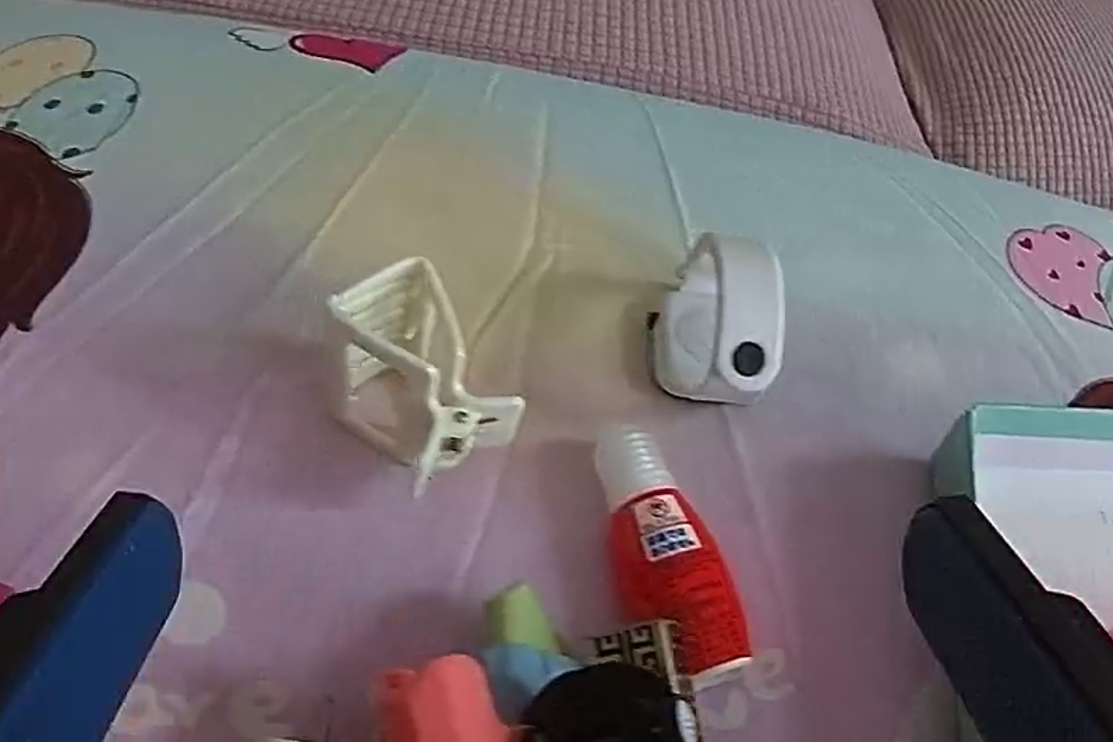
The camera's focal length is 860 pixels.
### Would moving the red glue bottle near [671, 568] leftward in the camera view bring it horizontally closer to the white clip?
yes

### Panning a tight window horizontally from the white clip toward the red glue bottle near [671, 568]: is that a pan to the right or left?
right

